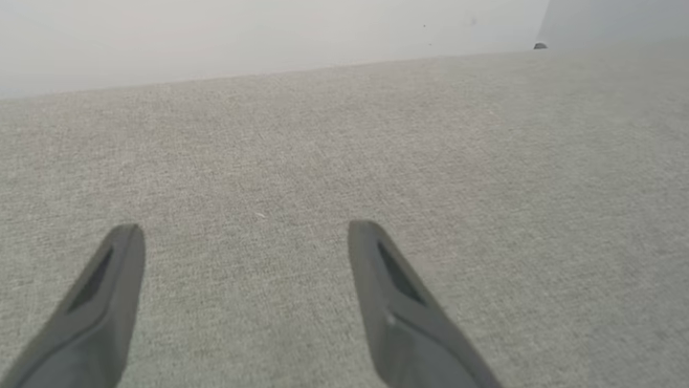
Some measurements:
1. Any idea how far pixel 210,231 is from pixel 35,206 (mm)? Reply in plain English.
Somewhere around 81 millimeters.
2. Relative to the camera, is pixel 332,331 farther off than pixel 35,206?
No
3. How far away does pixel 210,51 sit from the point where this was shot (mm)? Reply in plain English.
Roughly 547 millimeters.
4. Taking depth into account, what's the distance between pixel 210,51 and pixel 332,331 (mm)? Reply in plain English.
About 448 millimeters, straight-line.
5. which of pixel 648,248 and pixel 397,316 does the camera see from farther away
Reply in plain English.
Pixel 648,248 is deeper.
